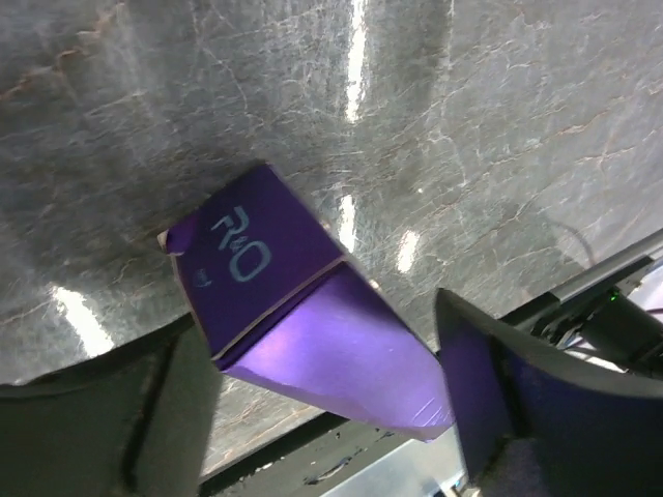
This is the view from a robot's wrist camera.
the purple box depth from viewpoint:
9.8 cm
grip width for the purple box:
3.8 cm
